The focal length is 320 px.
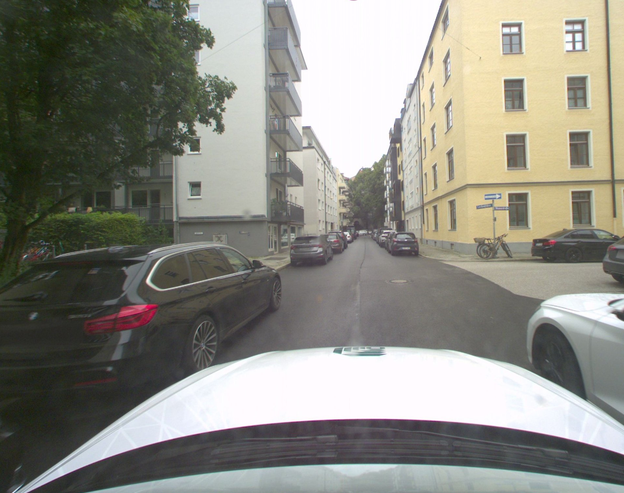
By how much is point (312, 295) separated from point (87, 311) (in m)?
5.11

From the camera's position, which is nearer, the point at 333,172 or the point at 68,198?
the point at 68,198

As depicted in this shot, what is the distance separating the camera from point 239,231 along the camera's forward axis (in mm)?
20225

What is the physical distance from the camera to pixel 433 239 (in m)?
25.3

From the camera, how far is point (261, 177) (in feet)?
65.1

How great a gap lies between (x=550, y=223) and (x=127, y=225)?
22.6m

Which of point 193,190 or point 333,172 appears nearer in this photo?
point 193,190

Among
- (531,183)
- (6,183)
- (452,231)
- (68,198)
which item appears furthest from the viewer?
(452,231)

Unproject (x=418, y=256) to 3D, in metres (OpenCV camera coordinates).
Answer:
(6.48, 0.62, 18.57)

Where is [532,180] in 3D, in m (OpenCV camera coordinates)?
(12.36, -3.62, 16.03)

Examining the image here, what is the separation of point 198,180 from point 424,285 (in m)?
16.6

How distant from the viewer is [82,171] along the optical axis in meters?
7.60

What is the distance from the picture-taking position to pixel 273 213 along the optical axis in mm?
22022

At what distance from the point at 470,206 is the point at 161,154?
49.1 feet

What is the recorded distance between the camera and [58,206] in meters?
8.18

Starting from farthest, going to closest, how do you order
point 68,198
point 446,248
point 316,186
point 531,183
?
point 316,186, point 446,248, point 531,183, point 68,198

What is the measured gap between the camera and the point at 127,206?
23.3 metres

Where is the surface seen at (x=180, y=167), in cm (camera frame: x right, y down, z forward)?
(-791, -486, 2054)

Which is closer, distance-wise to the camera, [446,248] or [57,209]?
[57,209]

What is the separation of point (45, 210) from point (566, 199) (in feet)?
70.8

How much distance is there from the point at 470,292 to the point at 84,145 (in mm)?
9463

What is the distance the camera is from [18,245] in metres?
8.23

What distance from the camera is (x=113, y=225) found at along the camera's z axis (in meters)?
16.9
